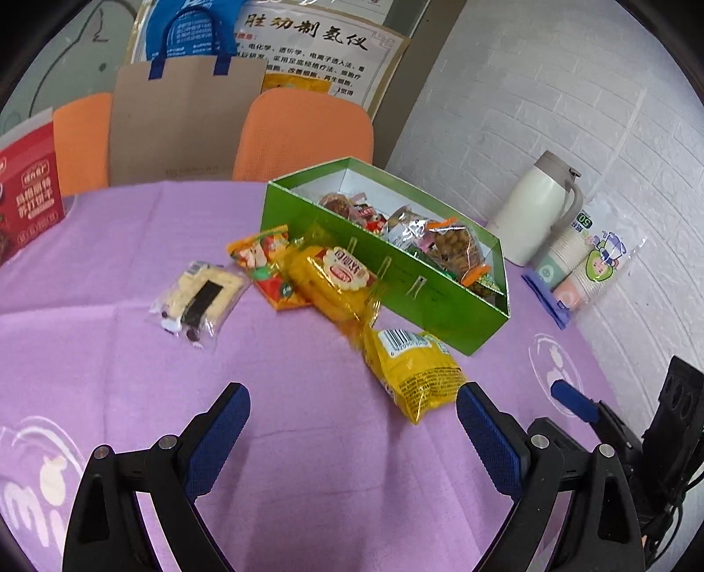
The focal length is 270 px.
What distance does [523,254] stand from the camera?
492 millimetres

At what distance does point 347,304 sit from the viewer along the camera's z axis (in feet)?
0.72

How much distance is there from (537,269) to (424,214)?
0.28m

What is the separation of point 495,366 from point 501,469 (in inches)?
9.70

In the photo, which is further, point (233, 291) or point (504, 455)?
point (233, 291)

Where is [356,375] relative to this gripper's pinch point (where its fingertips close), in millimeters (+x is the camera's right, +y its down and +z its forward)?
(3, 19, 88)

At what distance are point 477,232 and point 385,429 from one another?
332 millimetres

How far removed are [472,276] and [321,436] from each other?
215mm

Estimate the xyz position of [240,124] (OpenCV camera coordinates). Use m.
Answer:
(-0.300, -0.492, 0.552)

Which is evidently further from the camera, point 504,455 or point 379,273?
point 379,273

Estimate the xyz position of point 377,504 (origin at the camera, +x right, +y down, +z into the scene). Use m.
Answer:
(0.017, 0.135, 0.151)

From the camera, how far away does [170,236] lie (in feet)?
0.81

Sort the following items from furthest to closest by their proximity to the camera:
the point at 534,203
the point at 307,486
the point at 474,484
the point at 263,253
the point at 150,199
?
the point at 534,203
the point at 150,199
the point at 263,253
the point at 474,484
the point at 307,486

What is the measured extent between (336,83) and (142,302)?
96.6 cm

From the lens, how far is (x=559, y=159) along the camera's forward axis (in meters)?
0.35

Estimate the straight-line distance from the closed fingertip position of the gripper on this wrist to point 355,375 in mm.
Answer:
90

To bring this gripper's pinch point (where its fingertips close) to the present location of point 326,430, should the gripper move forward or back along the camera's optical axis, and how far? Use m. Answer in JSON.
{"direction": "forward", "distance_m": 0.049}

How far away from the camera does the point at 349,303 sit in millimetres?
218

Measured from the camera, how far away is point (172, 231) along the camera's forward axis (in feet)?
0.83

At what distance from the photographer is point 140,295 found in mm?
188

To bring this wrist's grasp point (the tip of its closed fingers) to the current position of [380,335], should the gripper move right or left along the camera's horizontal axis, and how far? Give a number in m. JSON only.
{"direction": "right", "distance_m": 0.022}

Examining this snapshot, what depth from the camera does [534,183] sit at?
16.18 inches

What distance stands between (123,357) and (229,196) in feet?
0.88

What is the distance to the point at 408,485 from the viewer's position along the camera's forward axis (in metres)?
0.17

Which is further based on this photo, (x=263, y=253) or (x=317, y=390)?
(x=263, y=253)

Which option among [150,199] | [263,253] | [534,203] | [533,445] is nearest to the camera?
[533,445]

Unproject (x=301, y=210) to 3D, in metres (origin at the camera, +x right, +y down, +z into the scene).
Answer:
(-0.052, -0.098, 0.252)
